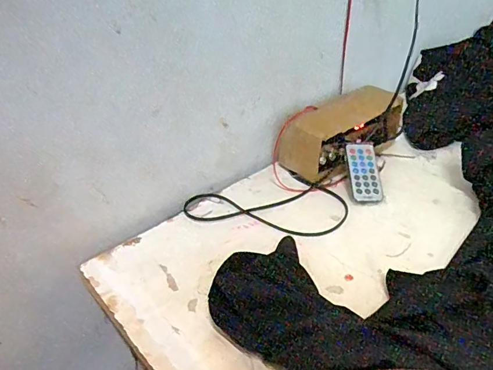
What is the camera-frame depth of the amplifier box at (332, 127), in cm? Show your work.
Edges: (281, 166), (400, 95)
Physical size parallel to the image plane ≈ 20.0 cm
Apparent size = √((400 − 281)² + (166 − 95)²) = 139 px
Focal length ≈ 420 px
Distance = focal length × physical size / apparent size = 420 × 20.0 / 139 = 60.4 cm
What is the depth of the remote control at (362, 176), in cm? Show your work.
Edges: (360, 143), (368, 203)
Physical size parallel to the image plane ≈ 8.1 cm
Apparent size = √((368 − 360)² + (203 − 143)²) = 61 px
Distance = focal length × physical size / apparent size = 420 × 8.1 / 61 = 55.8 cm
